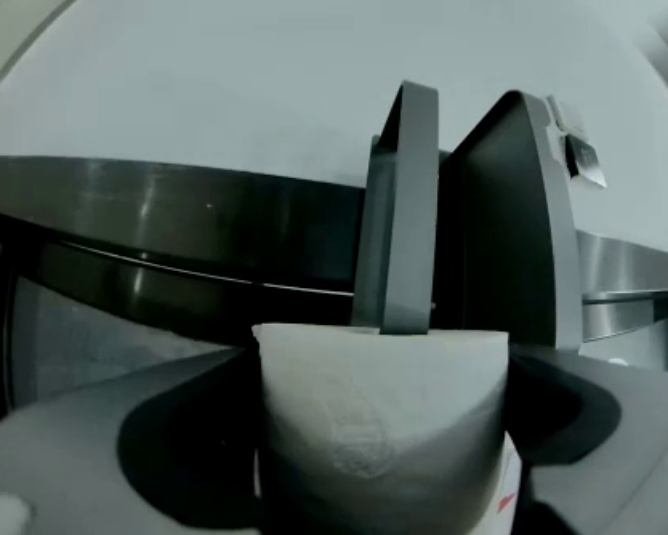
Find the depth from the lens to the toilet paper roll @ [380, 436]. 6.8 cm.
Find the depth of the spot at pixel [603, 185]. 24.4 cm.
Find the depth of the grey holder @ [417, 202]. 9.0 cm.
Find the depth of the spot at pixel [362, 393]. 6.9 cm.
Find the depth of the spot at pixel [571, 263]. 7.8 cm.
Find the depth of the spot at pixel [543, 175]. 8.5 cm.
